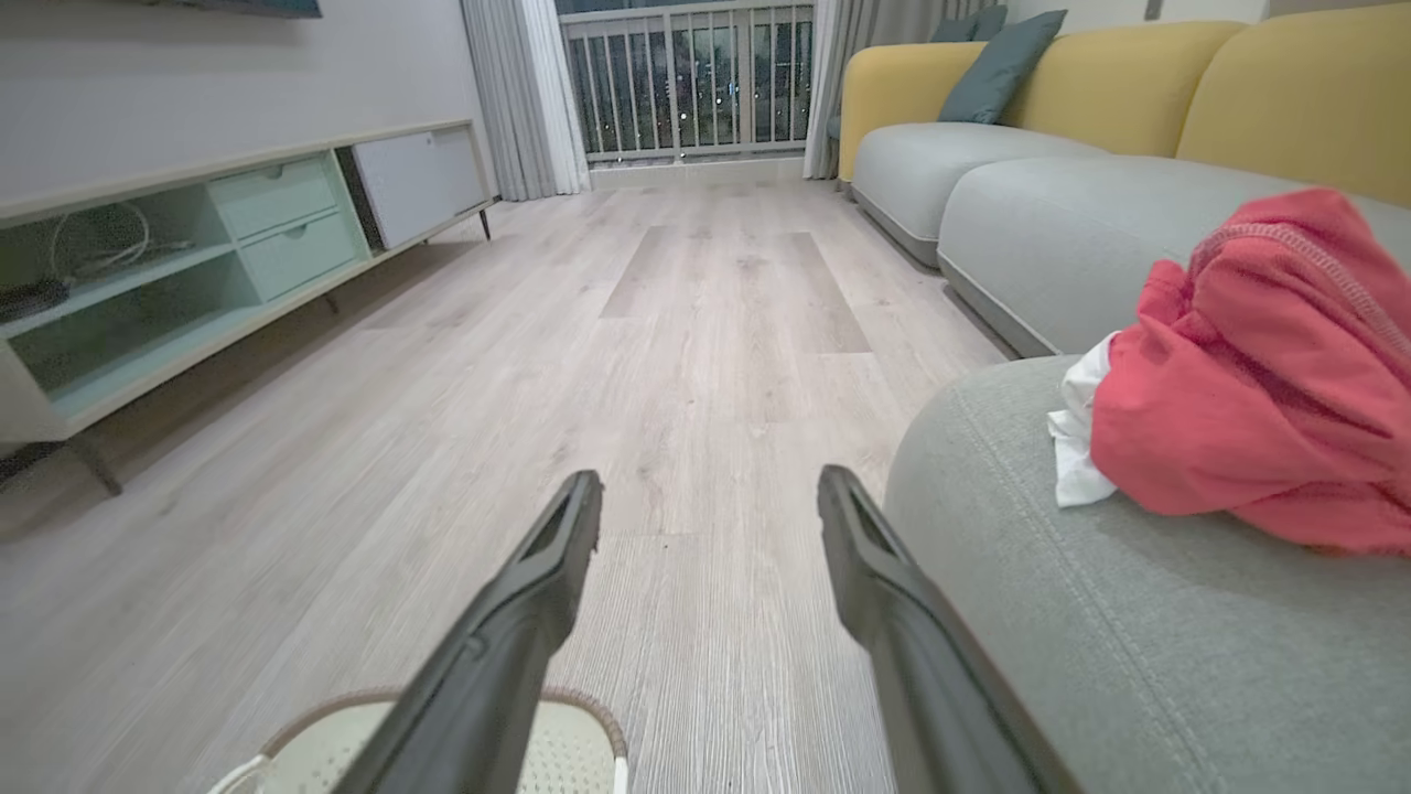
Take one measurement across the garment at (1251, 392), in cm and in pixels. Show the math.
Real size ≈ 15.0 cm
Endpoints: (1251, 202), (1251, 522)
Size in pixels = 522 - 202 = 320 px
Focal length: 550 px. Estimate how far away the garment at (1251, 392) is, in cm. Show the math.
Distance from the camera = focal length * real size / size in pixels = 550 * 15.0 / 320 = 25.8 cm
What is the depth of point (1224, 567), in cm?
25.7
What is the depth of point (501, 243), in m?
2.745
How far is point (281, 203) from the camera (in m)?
1.434
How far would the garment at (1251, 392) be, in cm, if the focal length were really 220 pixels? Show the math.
Distance from the camera = focal length * real size / size in pixels = 220 * 15.0 / 320 = 10.3 cm
